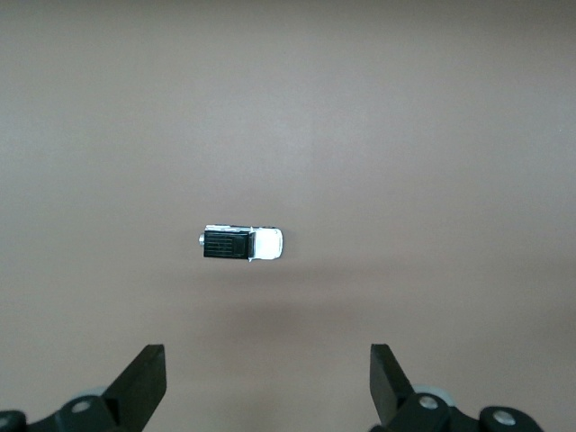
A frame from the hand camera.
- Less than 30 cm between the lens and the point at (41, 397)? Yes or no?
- no
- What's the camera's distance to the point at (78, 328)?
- 59.9 cm
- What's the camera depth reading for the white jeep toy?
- 53.9 cm
